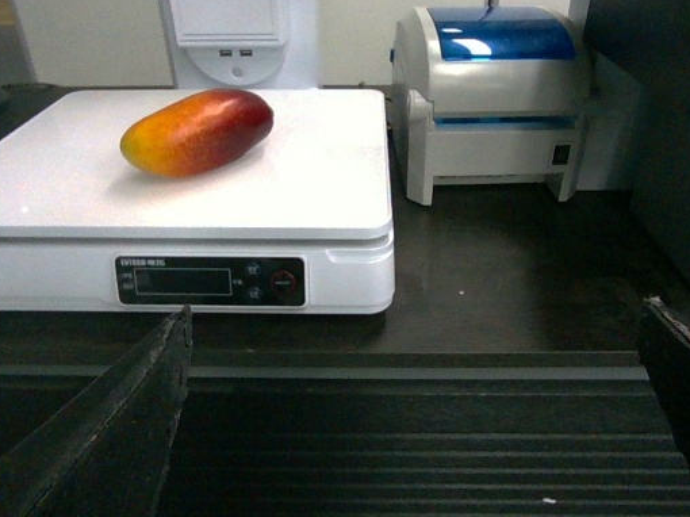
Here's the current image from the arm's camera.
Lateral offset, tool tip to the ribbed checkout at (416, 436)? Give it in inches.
1.2 inches right
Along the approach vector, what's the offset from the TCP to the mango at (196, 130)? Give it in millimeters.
297 millimeters
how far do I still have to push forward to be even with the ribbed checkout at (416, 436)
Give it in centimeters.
19.8 centimeters
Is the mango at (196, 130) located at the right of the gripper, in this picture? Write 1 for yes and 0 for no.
0
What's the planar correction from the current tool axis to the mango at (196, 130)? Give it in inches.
5.2 inches left, then 3.3 inches down
